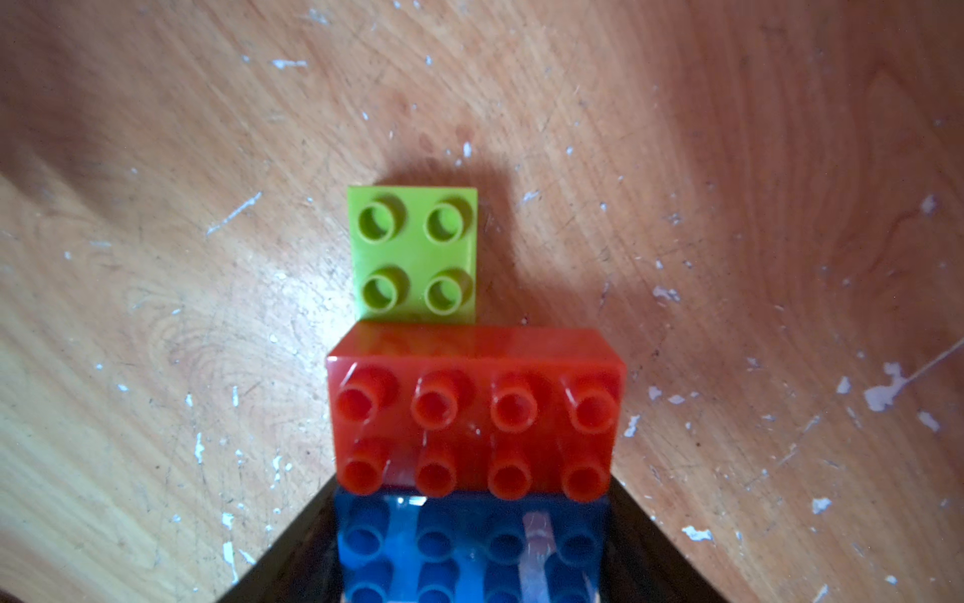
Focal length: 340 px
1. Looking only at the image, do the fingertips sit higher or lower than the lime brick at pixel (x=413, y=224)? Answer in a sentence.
In the image, the fingertips appear lower than the lime brick at pixel (x=413, y=224).
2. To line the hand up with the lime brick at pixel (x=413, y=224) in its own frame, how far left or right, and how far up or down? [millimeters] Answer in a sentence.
The in-plane displacement from the gripper axis to the lime brick at pixel (x=413, y=224) amounts to 15 mm left and 66 mm up.
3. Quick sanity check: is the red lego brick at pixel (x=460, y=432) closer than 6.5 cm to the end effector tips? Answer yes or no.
Yes
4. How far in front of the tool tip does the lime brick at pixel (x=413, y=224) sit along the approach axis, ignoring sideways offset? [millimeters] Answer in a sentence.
The forward distance from the fingertips along the gripper's pointing direction to the lime brick at pixel (x=413, y=224) is 16 mm.
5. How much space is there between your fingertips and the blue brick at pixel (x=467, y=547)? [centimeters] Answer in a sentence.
The gap between the jaw tips and the blue brick at pixel (x=467, y=547) is about 1.9 cm.
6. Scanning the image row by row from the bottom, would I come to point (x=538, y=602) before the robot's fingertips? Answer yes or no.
Yes.
